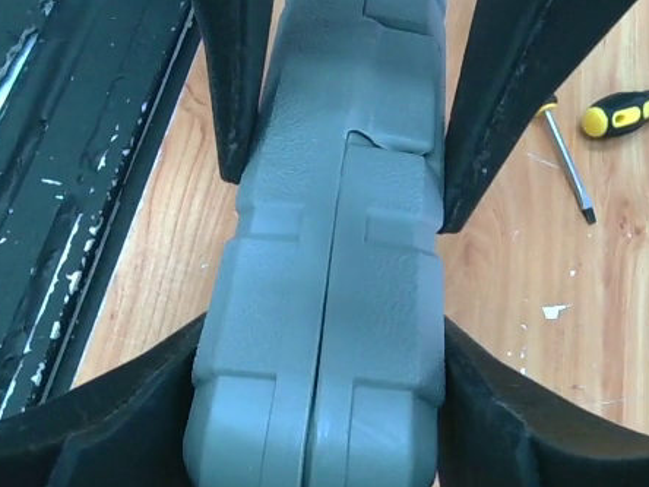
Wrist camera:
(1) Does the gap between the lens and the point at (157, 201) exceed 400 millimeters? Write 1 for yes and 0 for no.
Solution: 0
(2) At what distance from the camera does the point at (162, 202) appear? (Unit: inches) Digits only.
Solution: 11.2
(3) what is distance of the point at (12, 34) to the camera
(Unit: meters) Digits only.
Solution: 0.292
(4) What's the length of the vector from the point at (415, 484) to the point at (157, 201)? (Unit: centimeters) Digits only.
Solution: 22.1
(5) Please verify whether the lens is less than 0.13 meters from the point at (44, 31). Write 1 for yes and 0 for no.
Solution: 0
